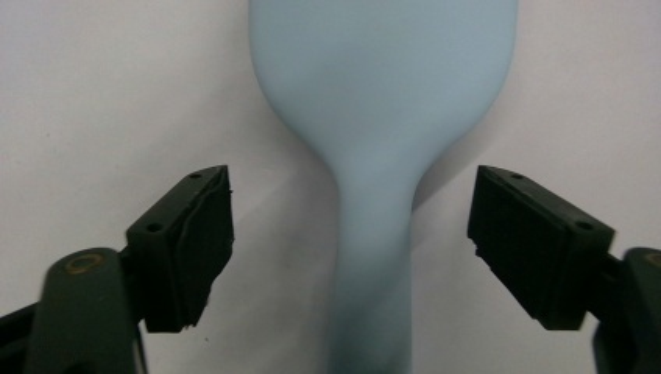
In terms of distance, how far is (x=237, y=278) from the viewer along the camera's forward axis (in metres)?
0.12

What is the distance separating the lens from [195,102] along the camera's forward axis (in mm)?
122

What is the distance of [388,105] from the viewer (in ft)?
0.28

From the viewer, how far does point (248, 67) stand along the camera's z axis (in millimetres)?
122

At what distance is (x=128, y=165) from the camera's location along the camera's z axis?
0.12 meters

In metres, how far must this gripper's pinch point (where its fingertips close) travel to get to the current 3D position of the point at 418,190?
0.02

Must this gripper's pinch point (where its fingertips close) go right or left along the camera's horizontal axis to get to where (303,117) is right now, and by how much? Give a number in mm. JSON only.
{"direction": "left", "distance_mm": 17}

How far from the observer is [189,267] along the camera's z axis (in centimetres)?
7.0

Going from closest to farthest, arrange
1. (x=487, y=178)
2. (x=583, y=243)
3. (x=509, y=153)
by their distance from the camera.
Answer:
1. (x=583, y=243)
2. (x=487, y=178)
3. (x=509, y=153)

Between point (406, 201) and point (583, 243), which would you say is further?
point (406, 201)

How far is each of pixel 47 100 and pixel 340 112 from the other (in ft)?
0.37

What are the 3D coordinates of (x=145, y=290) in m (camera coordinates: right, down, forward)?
(-0.036, 0.020, 0.065)

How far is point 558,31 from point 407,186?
3.47 inches

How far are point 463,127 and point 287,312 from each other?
86mm

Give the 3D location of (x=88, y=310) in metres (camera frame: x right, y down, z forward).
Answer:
(-0.037, 0.019, 0.051)

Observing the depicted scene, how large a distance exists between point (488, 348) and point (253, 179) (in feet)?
0.34

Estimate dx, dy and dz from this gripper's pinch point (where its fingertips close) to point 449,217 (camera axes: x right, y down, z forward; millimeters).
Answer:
(33, 9, 10)

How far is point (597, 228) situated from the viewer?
6.6 cm

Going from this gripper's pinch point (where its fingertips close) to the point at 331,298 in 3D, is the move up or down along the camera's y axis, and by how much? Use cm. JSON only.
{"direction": "down", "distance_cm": 3.8}

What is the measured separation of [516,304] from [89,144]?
0.17 meters

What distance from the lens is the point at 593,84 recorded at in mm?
122

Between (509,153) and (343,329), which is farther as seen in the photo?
(509,153)

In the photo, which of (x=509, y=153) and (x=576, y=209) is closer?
(x=576, y=209)

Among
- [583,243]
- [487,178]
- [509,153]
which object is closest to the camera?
[583,243]

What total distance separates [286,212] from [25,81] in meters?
0.11

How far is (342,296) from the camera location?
9.7 cm

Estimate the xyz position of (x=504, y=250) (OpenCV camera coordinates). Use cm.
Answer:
(4.4, 1.6, 8.5)
